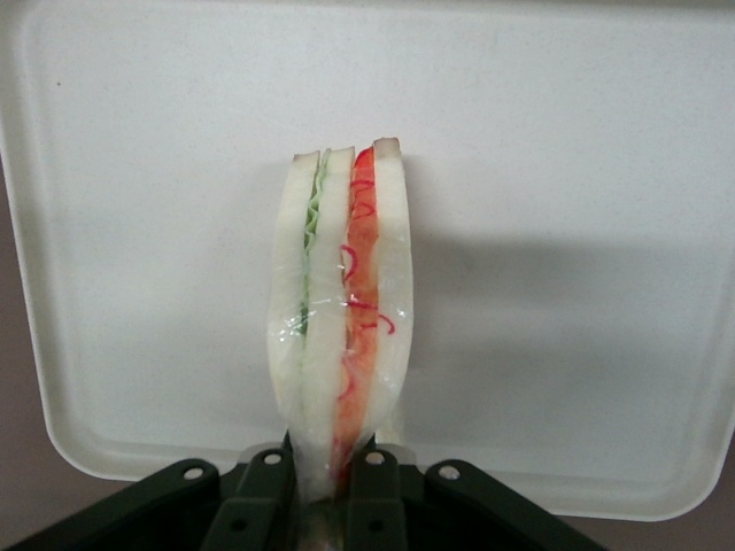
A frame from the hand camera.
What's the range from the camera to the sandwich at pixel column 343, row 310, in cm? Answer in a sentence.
The range from the camera to the sandwich at pixel column 343, row 310 is 14.3 cm.
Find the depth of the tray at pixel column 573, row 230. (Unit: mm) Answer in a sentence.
Relative to the camera, the tray at pixel column 573, row 230 sits at a depth of 219 mm.
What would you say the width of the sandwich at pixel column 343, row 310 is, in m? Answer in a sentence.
The real width of the sandwich at pixel column 343, row 310 is roughly 0.047 m.
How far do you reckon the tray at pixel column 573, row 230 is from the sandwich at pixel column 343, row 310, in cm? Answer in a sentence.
The distance from the tray at pixel column 573, row 230 to the sandwich at pixel column 343, row 310 is 13.7 cm.
